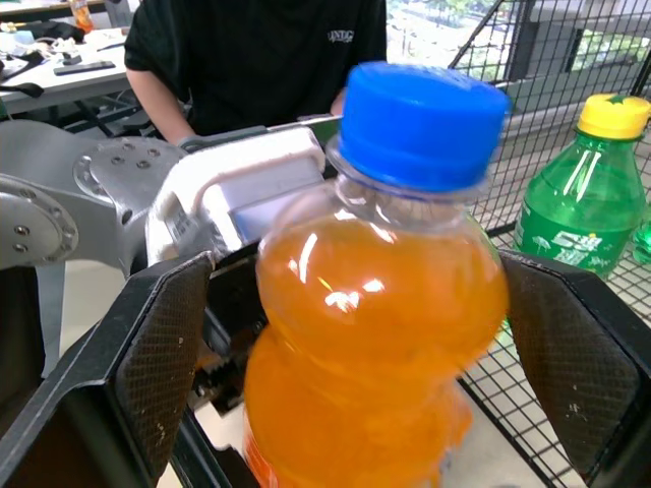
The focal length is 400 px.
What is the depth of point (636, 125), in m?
0.19
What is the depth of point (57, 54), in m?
1.12
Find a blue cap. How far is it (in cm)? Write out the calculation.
Position in the image: (419, 126)
Edges: (342, 116), (498, 140)
Span in the image = √((498 - 342)² + (140 - 116)²) = 158 px
Real span ≈ 2.7 cm
Depth = focal length × real span / span in the image = 400 × 2.7 / 158 = 6.8 cm
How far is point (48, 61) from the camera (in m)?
1.09
